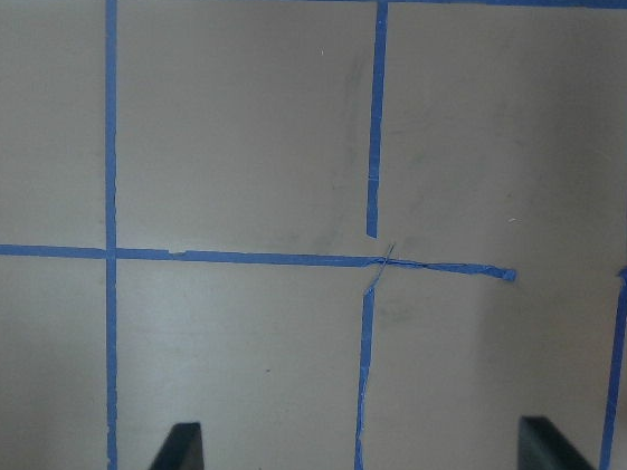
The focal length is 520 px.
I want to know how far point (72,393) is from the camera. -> roughly 50.1 centimetres
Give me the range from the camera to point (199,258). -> roughly 48.7 centimetres
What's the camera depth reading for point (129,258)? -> roughly 48.9 centimetres
